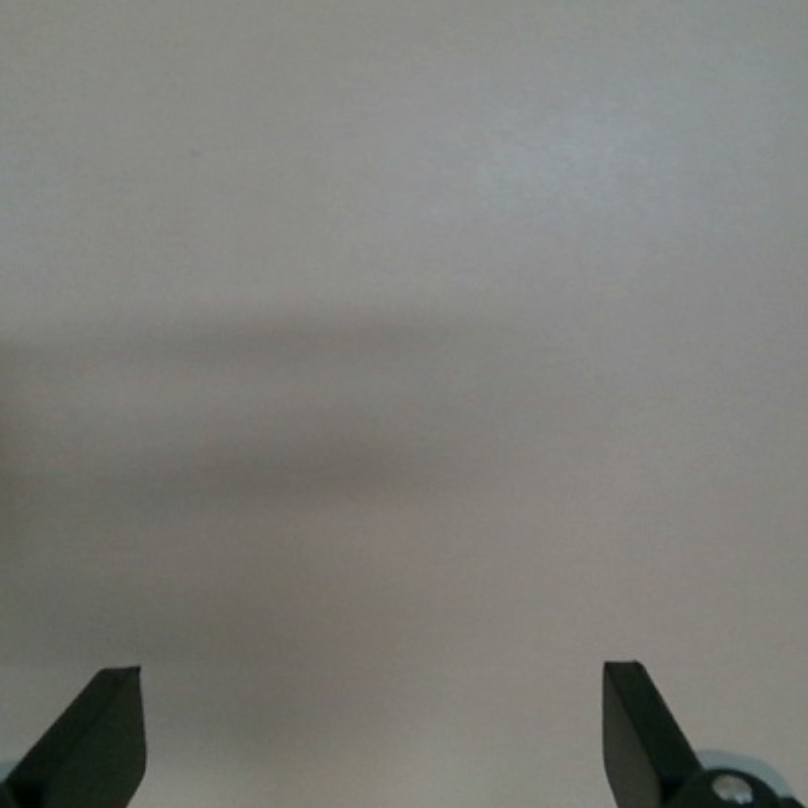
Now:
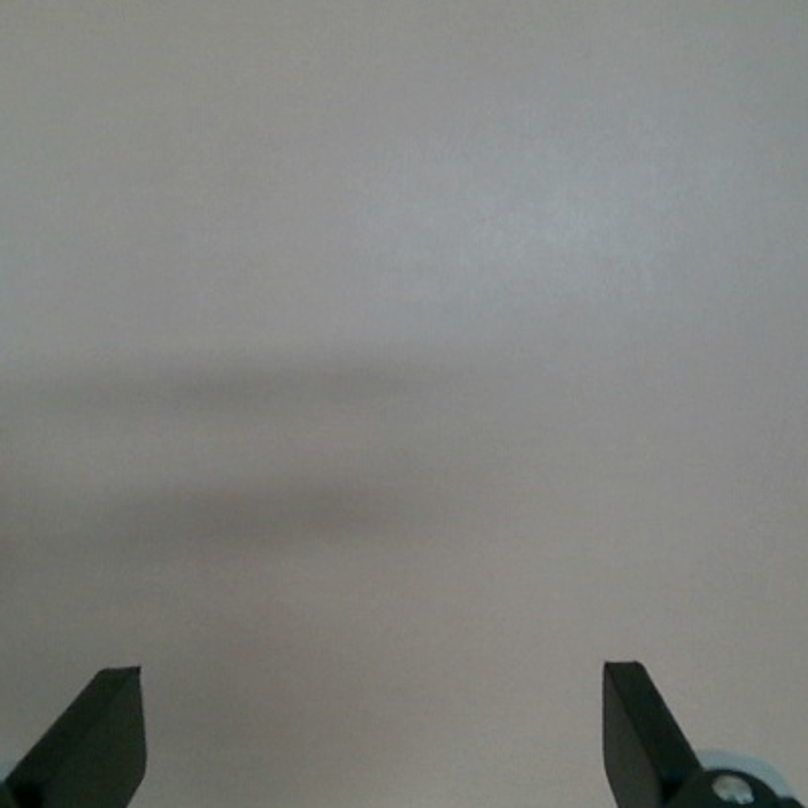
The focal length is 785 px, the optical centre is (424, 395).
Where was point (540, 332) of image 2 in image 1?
[568, 259]
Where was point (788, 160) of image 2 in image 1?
out of view
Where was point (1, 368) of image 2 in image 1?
[21, 290]
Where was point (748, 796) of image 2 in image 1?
on the gripper
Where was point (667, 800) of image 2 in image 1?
on the gripper
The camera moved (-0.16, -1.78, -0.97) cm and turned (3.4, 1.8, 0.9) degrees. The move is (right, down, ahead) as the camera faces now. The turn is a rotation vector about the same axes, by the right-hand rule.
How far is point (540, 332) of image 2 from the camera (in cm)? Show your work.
In image 1: (568, 259)
Lens distortion: small
With the camera's turn undone = (568, 259) rotated by (-3.4, -1.8, -0.9) degrees = (540, 305)
Disparity in y = 305 - 332 = -27 px
Pixels from centre = 305 - 395 = -90 px
Depth = (focal length * move down - pixels from centre * move ahead) / disparity = (785 * (-1.78) - (-90) * (-0.97)) / (-27) = (-1397.3 - 87.3) / (-27) = -1484.6 / (-27) = 55.0 cm
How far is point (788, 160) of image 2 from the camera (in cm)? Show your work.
In image 1: out of view, so can't triangulate
Depth by eye: about 53.9 cm
